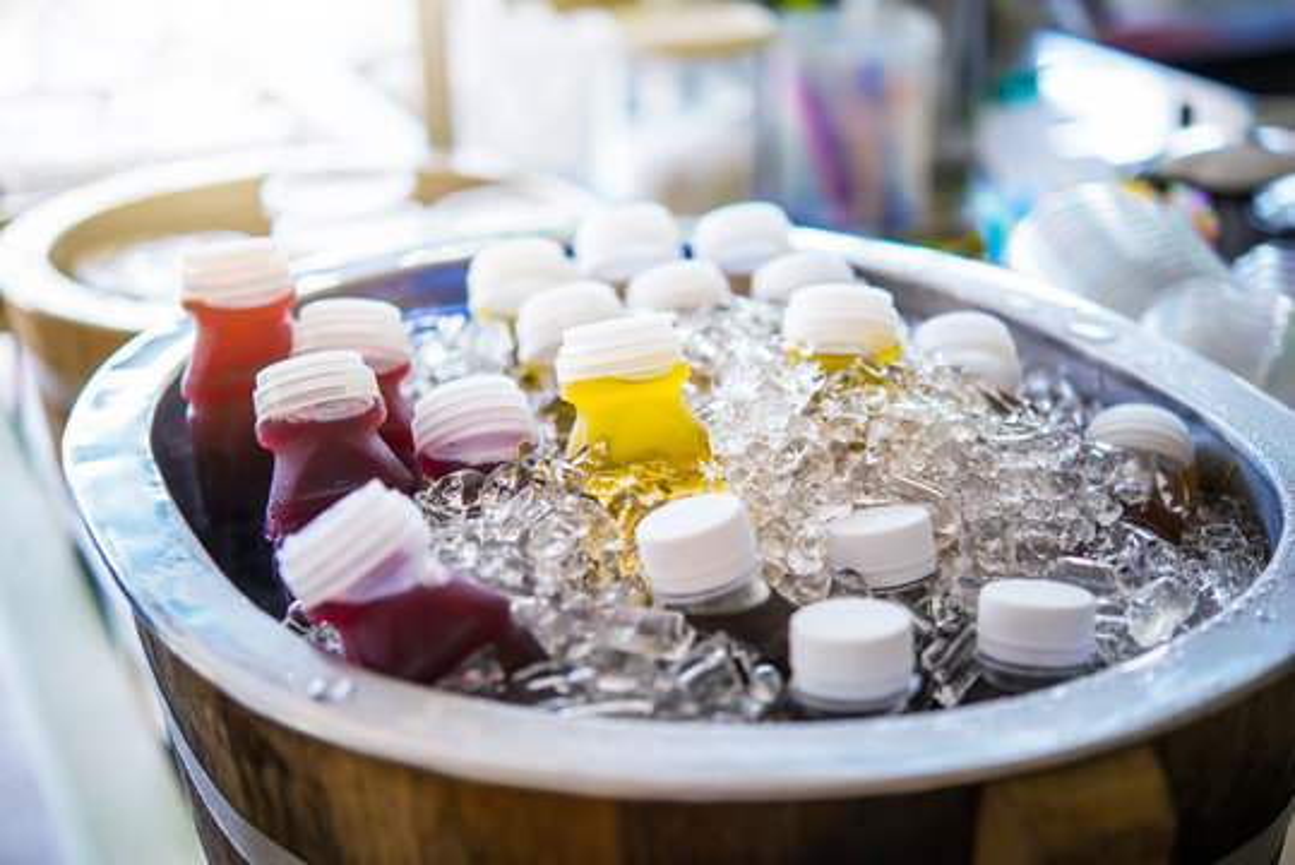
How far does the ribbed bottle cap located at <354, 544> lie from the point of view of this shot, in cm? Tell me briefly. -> The depth is 51.8 centimetres.
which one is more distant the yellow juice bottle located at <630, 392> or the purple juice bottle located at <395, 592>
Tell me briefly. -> The yellow juice bottle is further away.
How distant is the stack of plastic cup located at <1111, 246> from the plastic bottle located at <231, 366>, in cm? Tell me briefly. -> Estimated: 43.9 centimetres.
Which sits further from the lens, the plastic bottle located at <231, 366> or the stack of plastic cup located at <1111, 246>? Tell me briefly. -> The stack of plastic cup, by depth.
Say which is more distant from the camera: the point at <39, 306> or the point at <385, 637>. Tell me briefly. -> The farther one is the point at <39, 306>.
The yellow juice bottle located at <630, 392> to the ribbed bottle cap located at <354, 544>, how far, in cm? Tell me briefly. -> Estimated: 13.2 centimetres.
